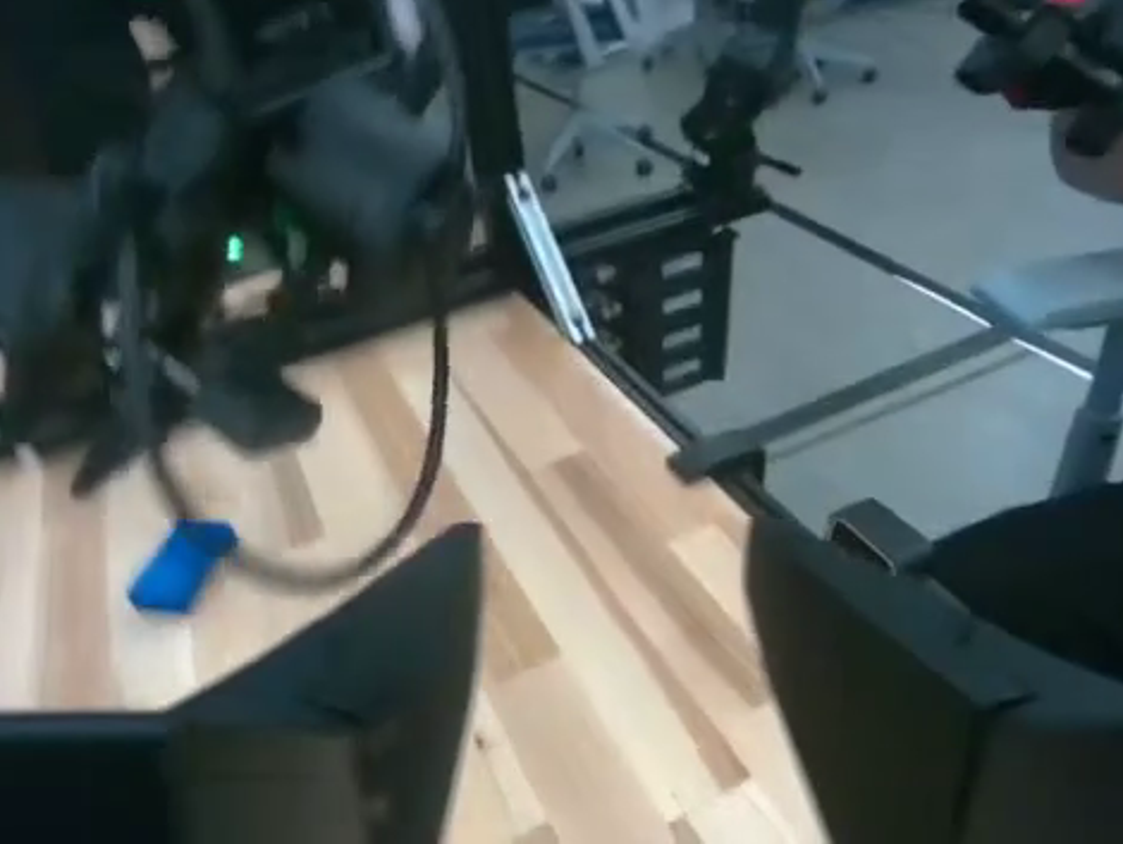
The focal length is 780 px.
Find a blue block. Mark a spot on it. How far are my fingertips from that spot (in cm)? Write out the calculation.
Where the fingertips would meet: pixel (626, 556), depth ≈ 11.0 cm
Blue block: pixel (201, 541), depth ≈ 47.9 cm
Forward = object depth − fingertip depth = 47.9 − 11.0 = 36.9 cm
Right of the fingertips ≈ -22.9 cm
Down from the fingertips ≈ 5.6 cm
Distance = √(forward² + right² + down²) = √(36.9² + (-22.9)² + 5.6²) = 43.8 cm
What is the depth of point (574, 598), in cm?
43.5
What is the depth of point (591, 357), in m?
0.625
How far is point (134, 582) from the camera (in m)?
0.456
